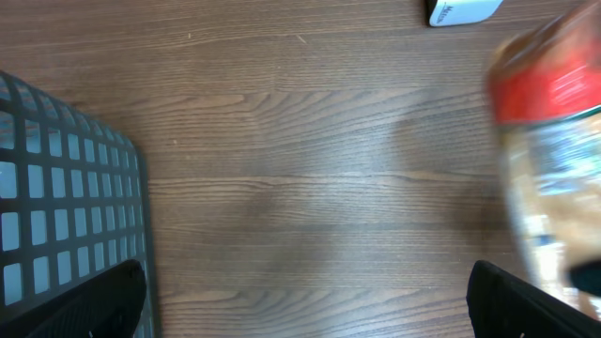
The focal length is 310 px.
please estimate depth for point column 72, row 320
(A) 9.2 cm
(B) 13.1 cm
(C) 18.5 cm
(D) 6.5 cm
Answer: D
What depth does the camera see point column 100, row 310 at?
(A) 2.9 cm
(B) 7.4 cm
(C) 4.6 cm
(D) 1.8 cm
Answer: B
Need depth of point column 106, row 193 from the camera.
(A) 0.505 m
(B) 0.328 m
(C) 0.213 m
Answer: B
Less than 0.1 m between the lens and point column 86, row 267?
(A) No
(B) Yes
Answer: A
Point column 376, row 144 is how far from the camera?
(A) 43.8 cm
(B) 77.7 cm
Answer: A
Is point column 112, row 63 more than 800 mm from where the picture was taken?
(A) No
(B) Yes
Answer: A
